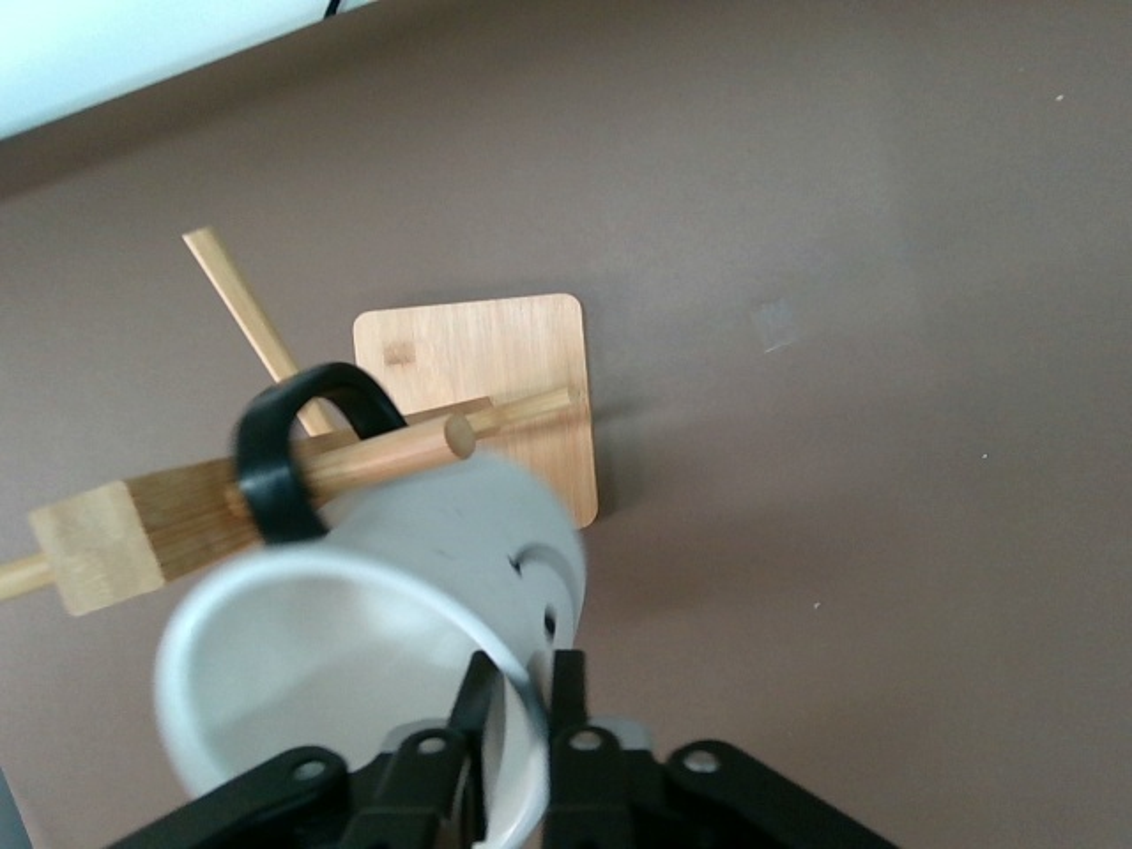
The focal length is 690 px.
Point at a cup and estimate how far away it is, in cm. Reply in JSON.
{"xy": [336, 641], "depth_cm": 20.0}
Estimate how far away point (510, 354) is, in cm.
46.6
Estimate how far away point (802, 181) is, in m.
0.440
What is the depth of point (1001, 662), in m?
0.455
